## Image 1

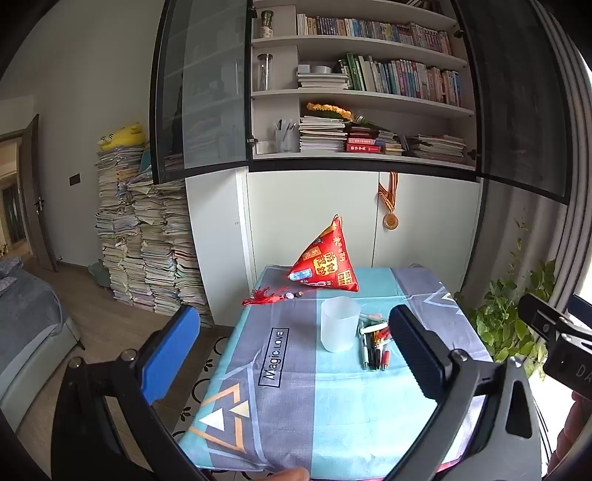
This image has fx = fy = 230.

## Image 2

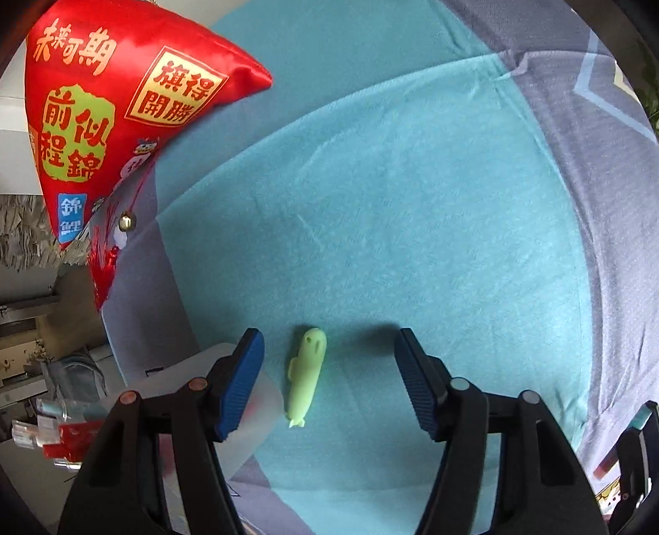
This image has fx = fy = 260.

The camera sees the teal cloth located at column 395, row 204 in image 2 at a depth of 116 mm.
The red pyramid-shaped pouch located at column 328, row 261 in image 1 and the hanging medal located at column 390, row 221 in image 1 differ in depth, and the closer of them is the red pyramid-shaped pouch.
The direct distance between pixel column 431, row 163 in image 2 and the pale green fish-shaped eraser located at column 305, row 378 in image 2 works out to 127 mm.
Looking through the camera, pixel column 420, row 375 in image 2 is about 82 mm away.
